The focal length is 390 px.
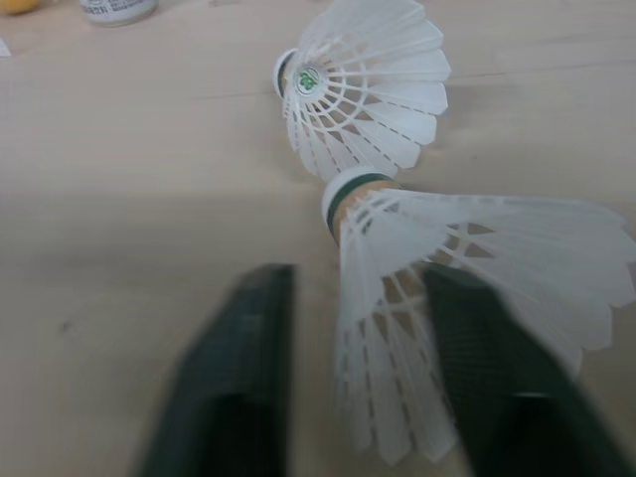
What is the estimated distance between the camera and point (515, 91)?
16.9 centimetres

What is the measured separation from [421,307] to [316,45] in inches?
4.46

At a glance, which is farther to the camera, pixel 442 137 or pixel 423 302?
pixel 442 137

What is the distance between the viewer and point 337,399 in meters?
0.086

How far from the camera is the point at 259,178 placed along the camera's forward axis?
158 millimetres

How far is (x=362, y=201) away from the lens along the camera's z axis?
4.40 inches

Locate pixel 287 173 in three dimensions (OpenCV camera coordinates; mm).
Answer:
(-14, -27, 160)

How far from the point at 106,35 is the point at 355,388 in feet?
1.076

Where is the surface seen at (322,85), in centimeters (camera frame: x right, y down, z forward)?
(0.1, -6.2, 15.7)

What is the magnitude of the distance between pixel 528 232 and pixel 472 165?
0.151 feet

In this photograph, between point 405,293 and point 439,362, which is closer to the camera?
point 439,362

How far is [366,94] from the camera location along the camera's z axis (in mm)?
154

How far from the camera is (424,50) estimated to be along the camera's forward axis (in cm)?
14.5

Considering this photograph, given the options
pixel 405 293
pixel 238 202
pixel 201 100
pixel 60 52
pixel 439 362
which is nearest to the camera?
pixel 439 362

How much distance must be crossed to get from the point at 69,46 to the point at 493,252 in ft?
1.099

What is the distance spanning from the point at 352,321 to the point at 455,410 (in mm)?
34

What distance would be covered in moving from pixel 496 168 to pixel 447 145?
23 millimetres

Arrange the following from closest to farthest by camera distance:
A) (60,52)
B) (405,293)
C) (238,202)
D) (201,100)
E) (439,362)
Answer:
(439,362), (405,293), (238,202), (201,100), (60,52)

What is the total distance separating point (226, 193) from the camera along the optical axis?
0.151 meters

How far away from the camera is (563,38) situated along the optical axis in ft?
0.636

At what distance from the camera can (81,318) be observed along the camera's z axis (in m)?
0.118

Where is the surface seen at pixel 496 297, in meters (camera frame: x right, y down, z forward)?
(0.035, 0.012, 0.077)

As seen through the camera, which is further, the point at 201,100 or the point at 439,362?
the point at 201,100
